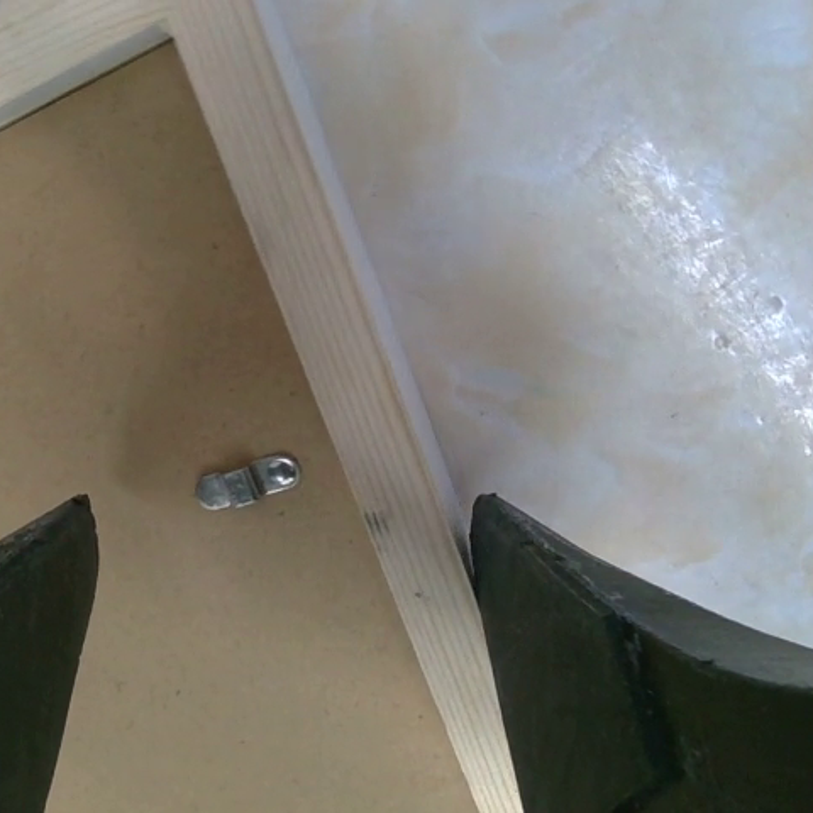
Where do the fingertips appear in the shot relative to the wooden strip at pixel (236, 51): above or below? Below.
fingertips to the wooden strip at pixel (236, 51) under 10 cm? Yes.
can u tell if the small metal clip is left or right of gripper Left.
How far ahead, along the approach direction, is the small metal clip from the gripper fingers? 0.7 cm.
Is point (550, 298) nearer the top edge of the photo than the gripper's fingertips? Yes.
